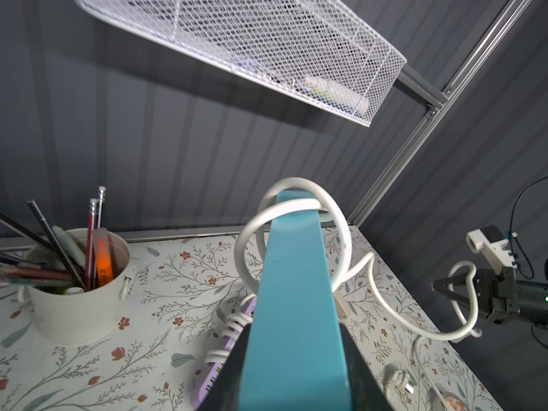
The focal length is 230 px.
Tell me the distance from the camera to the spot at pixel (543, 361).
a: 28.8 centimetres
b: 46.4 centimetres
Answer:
b
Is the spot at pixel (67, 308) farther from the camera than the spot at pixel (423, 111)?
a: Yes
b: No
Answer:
b
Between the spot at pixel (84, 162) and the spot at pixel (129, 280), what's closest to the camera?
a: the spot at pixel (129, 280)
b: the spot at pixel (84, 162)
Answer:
a
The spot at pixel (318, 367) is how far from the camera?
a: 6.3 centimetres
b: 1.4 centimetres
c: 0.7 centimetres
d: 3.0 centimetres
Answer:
a
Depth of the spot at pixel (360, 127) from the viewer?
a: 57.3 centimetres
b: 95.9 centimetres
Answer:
a
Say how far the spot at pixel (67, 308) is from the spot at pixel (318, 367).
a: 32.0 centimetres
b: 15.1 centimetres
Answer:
a
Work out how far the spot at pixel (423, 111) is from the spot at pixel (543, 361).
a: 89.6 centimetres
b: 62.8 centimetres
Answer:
b
